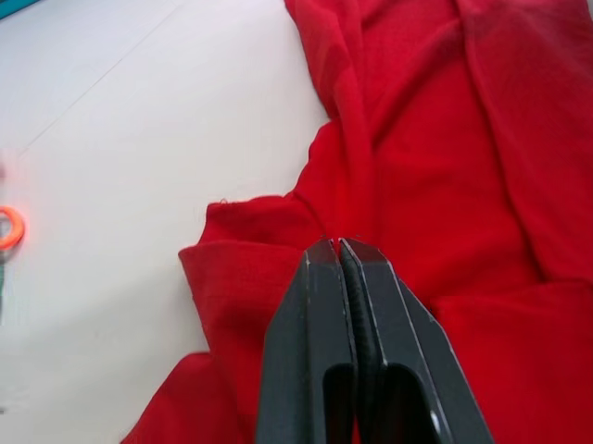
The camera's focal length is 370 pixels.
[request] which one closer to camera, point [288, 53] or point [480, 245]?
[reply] Point [480, 245].
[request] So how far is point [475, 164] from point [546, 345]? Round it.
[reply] 8 centimeters.
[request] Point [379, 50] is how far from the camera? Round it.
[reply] 21 centimeters.
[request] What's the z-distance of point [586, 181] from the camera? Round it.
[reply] 13 centimeters.
